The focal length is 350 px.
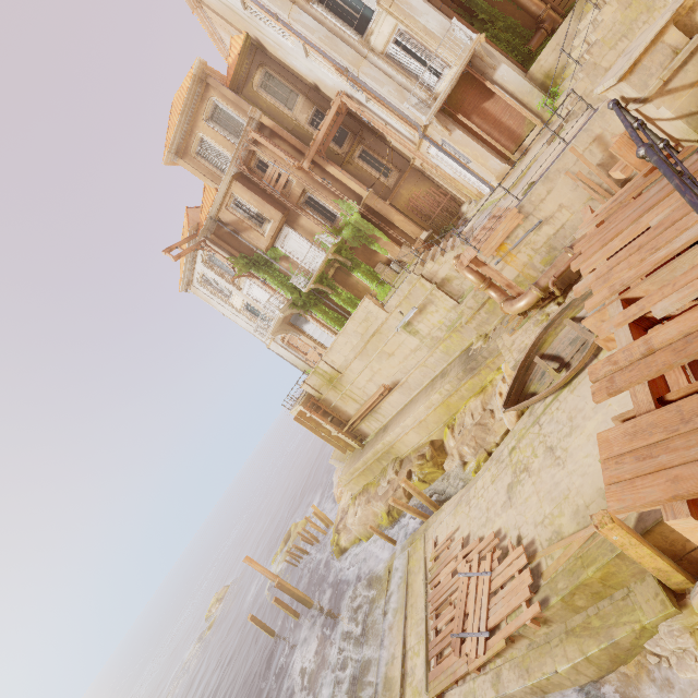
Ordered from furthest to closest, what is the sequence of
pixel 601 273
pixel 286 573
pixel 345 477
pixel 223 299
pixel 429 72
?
pixel 286 573 → pixel 223 299 → pixel 345 477 → pixel 429 72 → pixel 601 273

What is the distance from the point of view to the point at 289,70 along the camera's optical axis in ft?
68.6

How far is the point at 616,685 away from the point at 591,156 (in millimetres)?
13613

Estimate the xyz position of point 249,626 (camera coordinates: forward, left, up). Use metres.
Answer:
(34.25, 9.79, -27.24)

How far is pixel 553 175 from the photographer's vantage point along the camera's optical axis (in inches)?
440

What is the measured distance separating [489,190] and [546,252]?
8.31m

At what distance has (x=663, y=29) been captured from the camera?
3.37 m

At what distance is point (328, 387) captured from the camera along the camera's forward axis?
2233 centimetres

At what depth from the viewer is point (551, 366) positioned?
12047mm

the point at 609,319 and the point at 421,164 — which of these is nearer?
the point at 609,319

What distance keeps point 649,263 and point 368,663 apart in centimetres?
1775

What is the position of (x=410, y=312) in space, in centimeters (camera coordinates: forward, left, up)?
(1750, -309, 183)

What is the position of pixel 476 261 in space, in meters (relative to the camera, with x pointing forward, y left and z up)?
(13.15, -4.79, 3.31)

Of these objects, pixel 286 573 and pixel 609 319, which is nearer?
pixel 609 319

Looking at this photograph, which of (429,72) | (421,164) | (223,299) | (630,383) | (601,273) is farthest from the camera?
(223,299)

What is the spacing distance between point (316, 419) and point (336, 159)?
56.8ft

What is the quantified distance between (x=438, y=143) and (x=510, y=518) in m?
16.3

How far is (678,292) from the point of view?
2596 millimetres

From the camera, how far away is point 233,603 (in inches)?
1789

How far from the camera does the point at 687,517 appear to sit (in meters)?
1.73

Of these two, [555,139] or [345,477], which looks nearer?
[555,139]

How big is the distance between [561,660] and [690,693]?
225 centimetres

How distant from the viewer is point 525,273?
12.5 m
